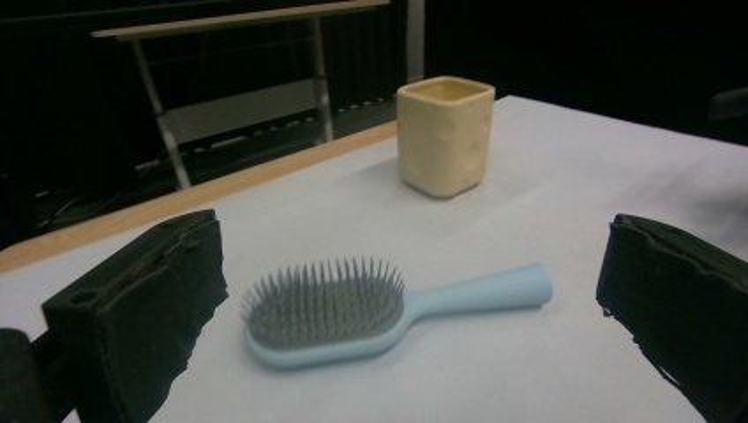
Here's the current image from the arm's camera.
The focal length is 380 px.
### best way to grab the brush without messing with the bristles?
Close the jaws around its smooth handle and keep clear of the bristles.

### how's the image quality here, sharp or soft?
It's a bit soft and grainy, with a very dark background.

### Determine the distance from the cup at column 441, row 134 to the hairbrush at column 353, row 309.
20.5 cm.

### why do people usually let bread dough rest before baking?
Resting gives the yeast time to make gas, so the dough rises and the bread turns out lighter.

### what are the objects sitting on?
a white tabletop with a wooden edge

